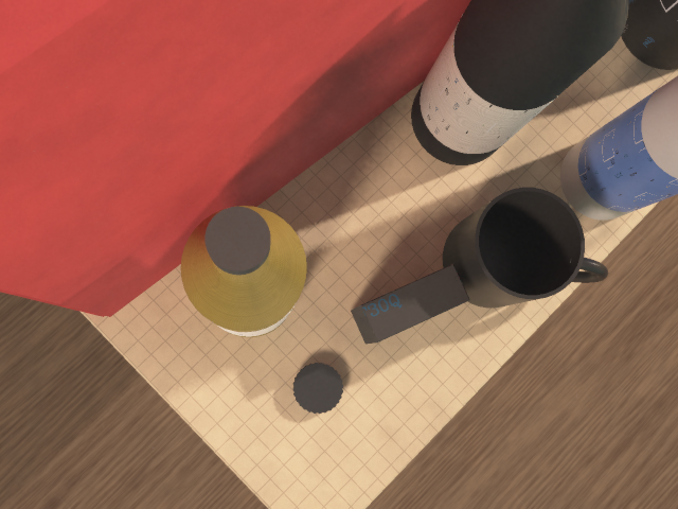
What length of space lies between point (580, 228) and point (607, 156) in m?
0.066

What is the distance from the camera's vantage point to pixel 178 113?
0.329 meters

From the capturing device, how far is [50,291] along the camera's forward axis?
1.426 ft

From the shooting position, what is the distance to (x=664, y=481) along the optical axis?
4.785ft

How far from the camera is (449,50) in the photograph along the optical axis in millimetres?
540

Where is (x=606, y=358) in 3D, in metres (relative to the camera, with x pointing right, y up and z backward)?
(0.516, -0.201, -1.479)

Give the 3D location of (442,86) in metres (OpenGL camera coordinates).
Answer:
(0.077, 0.125, -0.570)

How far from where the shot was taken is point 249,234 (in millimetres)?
352

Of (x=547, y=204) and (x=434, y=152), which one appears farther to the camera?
(x=434, y=152)

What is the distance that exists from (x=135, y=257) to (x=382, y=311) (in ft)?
0.623

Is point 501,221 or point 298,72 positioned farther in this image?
point 501,221

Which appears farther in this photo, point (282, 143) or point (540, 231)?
point (540, 231)

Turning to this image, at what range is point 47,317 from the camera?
1388 millimetres

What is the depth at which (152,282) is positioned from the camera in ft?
2.061

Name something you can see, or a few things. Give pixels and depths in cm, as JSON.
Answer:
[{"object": "bottle", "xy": [238, 257], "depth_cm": 35.0}, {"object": "cap", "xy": [318, 388], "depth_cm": 63.1}, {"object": "mug", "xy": [520, 249], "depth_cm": 67.2}, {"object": "box", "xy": [410, 304], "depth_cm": 58.7}]

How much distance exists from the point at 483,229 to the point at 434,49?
165 millimetres

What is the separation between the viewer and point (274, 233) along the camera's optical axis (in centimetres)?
43.5

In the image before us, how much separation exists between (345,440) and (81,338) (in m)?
0.886
